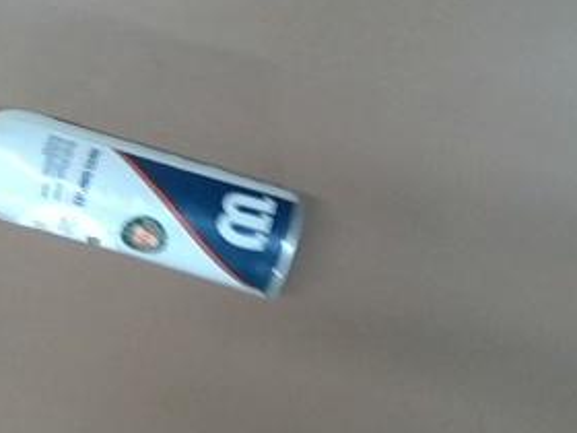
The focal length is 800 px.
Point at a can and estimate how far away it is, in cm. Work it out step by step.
Pixel: (46, 174)
Edges: (120, 252), (150, 149)
Size in the image = √((150 − 120)² + (252 − 149)²) = 107 px
True size ≈ 7.0 cm
Distance from the camera = focal length × true size / size in the image = 800 × 7.0 / 107 = 52.3 cm
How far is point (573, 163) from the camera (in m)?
0.573
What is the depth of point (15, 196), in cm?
51.2
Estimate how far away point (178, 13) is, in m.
0.552
